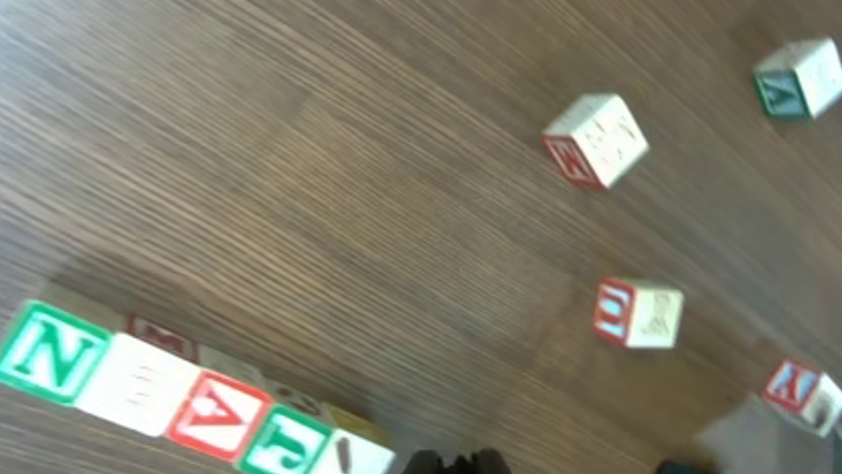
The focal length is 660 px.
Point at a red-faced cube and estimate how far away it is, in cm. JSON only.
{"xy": [636, 306], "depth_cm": 31.9}
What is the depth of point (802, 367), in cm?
39.8
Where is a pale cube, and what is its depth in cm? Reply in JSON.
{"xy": [596, 144], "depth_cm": 29.2}
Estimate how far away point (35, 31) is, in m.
0.227
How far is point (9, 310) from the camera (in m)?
0.239
